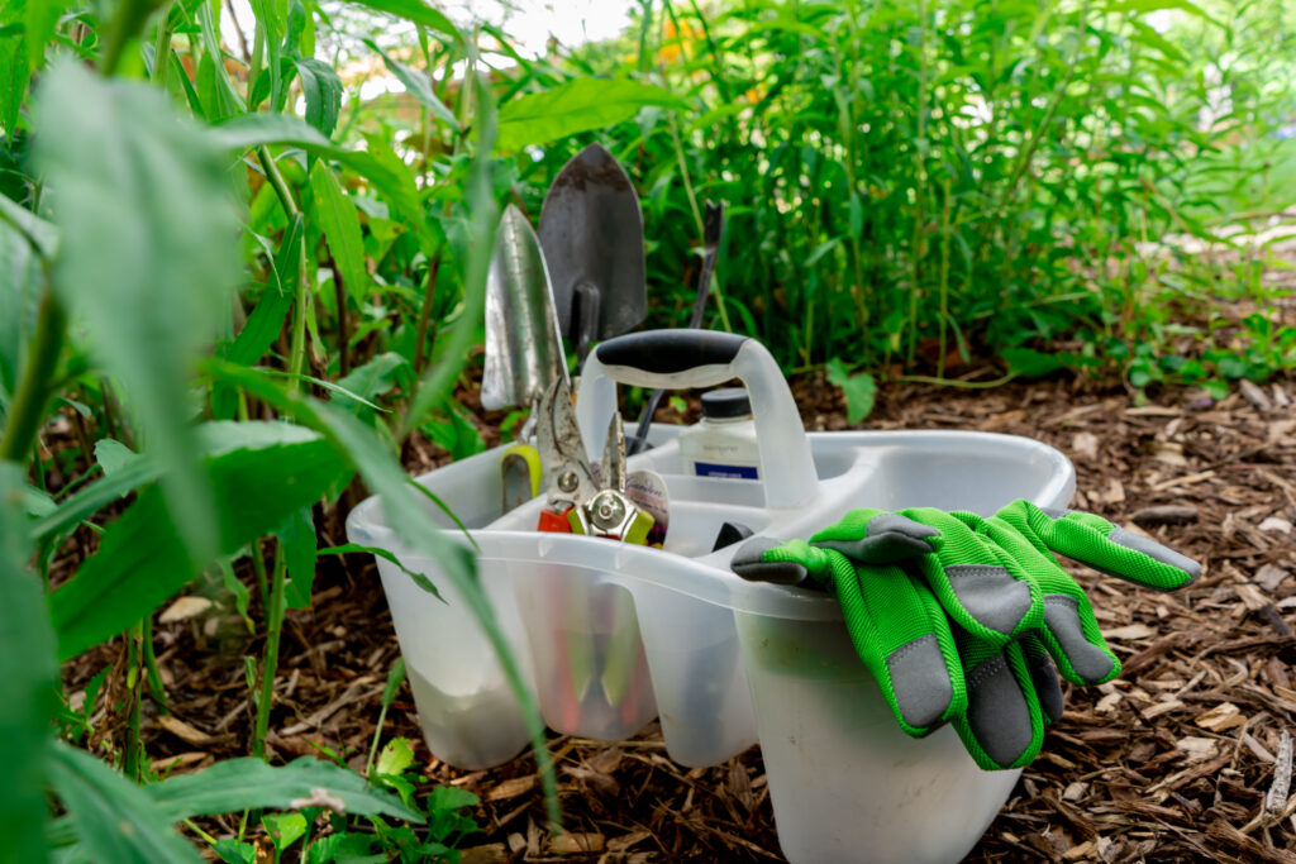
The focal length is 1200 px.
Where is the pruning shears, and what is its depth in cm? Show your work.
Position in the image: (580, 480)
Edge pixels: (544, 390), (615, 539)
Size in pixels = sqrt((615 - 544)^2 + (539 - 390)^2) = 165 px
Physical size ≈ 10.6 cm
Distance from the camera = focal length * physical size / size in pixels = 1200 * 10.6 / 165 = 77.1 cm
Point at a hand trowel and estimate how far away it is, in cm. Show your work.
Position in the image: (519, 344)
Edge pixels: (517, 208), (519, 502)
Size in pixels = sqrt((519 - 517)^2 + (502 - 208)^2) = 294 px
Physical size ≈ 19.8 cm
Distance from the camera = focal length * physical size / size in pixels = 1200 * 19.8 / 294 = 80.8 cm
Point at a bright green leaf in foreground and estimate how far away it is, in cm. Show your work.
Position in the image: (142, 253)
Edge pixels: (99, 77), (204, 555)
Size in pixels = sqrt((204 - 99)^2 + (555 - 77)^2) = 489 px
Physical size ≈ 11.5 cm
Distance from the camera = focal length * physical size / size in pixels = 1200 * 11.5 / 489 = 28.2 cm
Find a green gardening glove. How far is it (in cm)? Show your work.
Position in the image: (978, 610)
Edge pixels: (734, 568), (1185, 583)
Size in pixels = sqrt((1185 - 734)^2 + (583 - 568)^2) = 451 px
Physical size ≈ 21.8 cm
Distance from the camera = focal length * physical size / size in pixels = 1200 * 21.8 / 451 = 58.0 cm
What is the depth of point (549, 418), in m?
0.779
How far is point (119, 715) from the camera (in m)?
0.616
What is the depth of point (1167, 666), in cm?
81.6
